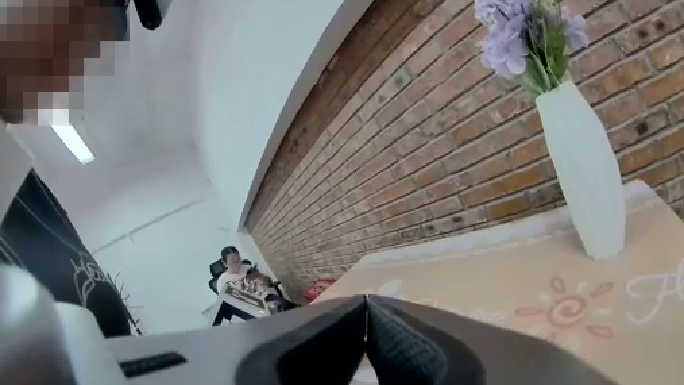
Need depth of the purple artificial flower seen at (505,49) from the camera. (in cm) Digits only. 15
